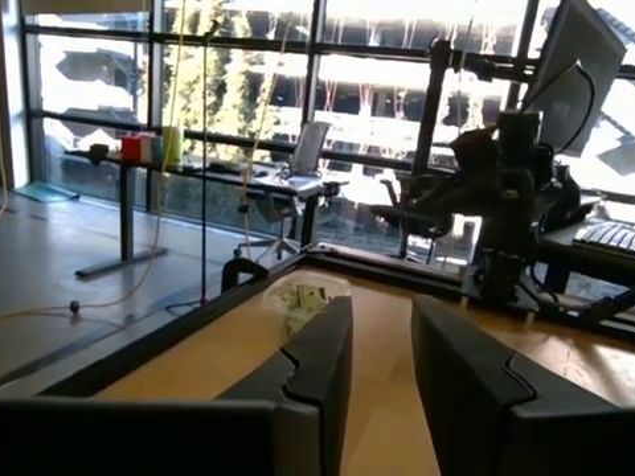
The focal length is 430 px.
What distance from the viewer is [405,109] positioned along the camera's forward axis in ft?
9.733

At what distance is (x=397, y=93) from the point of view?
295.9cm

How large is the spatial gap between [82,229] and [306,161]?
1909 millimetres

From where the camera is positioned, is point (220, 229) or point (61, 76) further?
point (61, 76)

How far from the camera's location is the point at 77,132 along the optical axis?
3886 millimetres

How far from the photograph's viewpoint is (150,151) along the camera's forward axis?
223.9cm

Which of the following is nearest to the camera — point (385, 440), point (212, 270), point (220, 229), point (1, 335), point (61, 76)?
point (385, 440)

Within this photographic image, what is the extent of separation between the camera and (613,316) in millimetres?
669

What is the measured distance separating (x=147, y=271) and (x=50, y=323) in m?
0.783

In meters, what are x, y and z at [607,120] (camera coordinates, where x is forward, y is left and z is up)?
(2.597, -1.811, 0.731)

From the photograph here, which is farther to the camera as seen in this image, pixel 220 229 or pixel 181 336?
pixel 220 229

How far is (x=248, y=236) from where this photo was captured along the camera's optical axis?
3294mm

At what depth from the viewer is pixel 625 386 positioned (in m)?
0.519

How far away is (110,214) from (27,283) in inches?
59.68

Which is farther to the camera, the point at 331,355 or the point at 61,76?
the point at 61,76

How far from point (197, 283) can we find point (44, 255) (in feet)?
3.466

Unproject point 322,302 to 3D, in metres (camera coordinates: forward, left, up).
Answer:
(0.570, -0.006, -0.085)

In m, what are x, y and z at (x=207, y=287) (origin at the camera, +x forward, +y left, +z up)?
(2.662, 0.681, -0.306)

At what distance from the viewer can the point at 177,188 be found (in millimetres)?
3630

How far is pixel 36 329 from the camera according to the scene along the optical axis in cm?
198.2

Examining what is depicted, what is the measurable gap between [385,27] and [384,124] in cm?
64.6

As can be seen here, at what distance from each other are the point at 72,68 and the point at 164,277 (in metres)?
2.314

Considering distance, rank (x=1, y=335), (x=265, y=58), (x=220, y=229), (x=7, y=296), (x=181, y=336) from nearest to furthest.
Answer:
(x=181, y=336) < (x=1, y=335) < (x=7, y=296) < (x=265, y=58) < (x=220, y=229)
